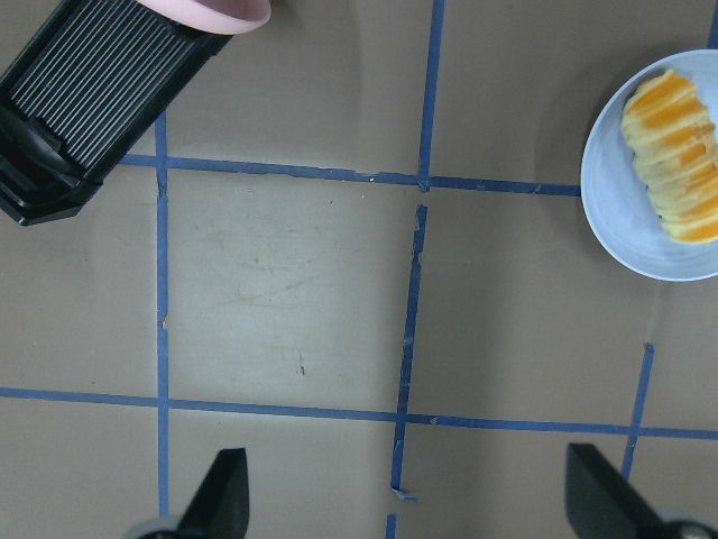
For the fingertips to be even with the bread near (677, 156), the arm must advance 28.8 cm.
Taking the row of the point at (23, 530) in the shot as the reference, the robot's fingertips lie above it.
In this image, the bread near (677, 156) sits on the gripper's right.
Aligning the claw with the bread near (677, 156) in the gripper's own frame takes 24.7 cm to the right and 12.1 cm up.
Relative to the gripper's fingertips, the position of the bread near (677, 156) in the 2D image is higher.
